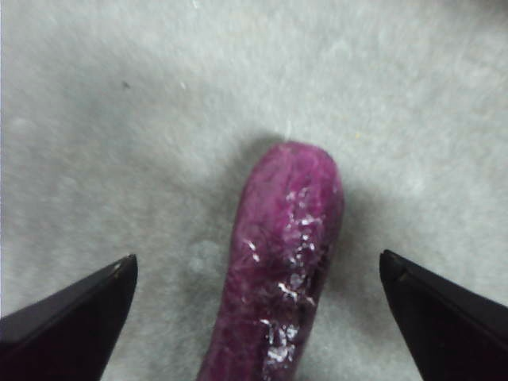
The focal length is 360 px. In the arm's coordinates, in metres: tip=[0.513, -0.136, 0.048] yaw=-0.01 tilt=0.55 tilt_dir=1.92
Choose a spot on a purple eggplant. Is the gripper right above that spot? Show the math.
Purple eggplant: at (286, 228)
Where the gripper would land: (259, 263)
Gap right in the image ≈ 0.011 m
Gap up in the image ≈ 0.013 m
Image right, in the arm's axes = (cos(yaw), sin(yaw)) = (cos(-0.01), sin(-0.01)) = (1.000, -0.010)
Image up, in the arm's axes = (-sin(yaw), cos(yaw)) = (0.010, 1.000)
Move = gap right × image right + gap up × image up = 0.011 × (1.000, -0.010) + 0.013 × (0.010, 1.000) = (0.011, 0.013) m
Target = tip + move = (0.513, -0.136) + (0.011, 0.013) = (0.524, -0.123) m
Distance to move = √(0.011² + 0.013²) = 0.017 m
Lined up (within 0.02 m)? 0.017 < 0.02, so yes
